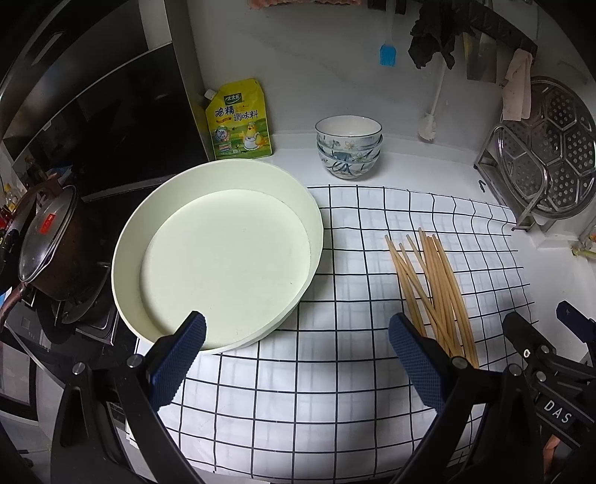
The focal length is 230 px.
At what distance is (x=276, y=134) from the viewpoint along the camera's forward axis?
0.455 m

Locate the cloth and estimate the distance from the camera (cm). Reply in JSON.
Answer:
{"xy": [317, 391], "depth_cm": 23.0}

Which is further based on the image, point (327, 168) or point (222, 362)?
point (327, 168)

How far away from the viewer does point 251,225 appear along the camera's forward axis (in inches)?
13.17

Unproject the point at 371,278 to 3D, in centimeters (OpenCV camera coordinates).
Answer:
(10.4, 4.0, 30.7)

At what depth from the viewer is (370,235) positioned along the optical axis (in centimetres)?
34.6

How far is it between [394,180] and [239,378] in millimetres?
439

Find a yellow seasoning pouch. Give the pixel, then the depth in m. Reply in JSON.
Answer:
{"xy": [240, 118], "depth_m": 0.407}

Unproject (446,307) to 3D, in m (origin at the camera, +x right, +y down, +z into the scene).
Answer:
(0.212, 0.082, 0.270)

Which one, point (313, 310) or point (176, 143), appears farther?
point (176, 143)

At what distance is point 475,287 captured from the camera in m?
0.286

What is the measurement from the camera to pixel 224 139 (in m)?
0.428

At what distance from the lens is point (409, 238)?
1.110ft

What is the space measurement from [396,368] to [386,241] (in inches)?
7.54

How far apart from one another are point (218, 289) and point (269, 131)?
36.1 cm

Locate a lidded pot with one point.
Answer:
(48,245)

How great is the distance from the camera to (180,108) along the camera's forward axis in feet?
1.042

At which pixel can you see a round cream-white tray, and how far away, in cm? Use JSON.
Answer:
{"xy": [123, 260], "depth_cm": 26.2}

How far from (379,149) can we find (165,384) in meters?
0.418

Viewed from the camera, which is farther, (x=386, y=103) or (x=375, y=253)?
(x=386, y=103)

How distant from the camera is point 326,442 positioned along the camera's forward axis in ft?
0.631
